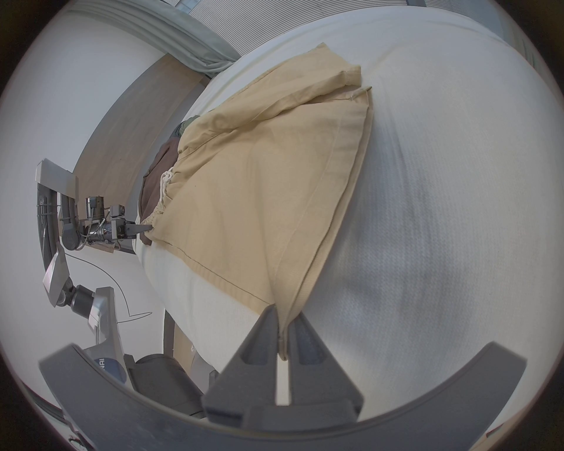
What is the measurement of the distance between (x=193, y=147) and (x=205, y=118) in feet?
0.212

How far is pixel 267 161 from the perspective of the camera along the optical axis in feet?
0.480

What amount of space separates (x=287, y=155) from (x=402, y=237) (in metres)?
0.116

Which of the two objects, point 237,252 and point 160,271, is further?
point 160,271

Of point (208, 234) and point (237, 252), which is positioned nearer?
point (237, 252)

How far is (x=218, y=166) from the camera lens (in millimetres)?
201

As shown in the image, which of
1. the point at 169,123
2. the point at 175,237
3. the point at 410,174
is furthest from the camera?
the point at 169,123

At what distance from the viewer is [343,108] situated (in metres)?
0.118

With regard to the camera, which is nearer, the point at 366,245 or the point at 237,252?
the point at 366,245

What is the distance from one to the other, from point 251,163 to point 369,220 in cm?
13.7

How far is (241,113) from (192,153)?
14.6cm

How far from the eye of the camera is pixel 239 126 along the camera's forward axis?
0.651 ft

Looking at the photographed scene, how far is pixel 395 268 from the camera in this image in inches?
3.07

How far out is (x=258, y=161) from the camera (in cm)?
15.5

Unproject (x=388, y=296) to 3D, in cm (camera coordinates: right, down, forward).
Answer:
(6.5, 4.2, 7.5)

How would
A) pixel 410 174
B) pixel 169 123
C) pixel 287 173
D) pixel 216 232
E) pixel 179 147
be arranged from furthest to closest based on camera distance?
pixel 169 123 > pixel 179 147 > pixel 216 232 > pixel 287 173 > pixel 410 174

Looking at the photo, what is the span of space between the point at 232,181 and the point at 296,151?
0.285 ft

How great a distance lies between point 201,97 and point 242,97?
967 mm

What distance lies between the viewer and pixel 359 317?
0.081 m

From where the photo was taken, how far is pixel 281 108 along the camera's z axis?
0.516 ft

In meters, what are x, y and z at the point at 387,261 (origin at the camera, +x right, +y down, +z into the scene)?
(0.066, 0.022, 0.082)

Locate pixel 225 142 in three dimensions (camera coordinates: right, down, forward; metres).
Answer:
(-0.088, -0.135, 0.218)

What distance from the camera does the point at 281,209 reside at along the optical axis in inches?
4.65
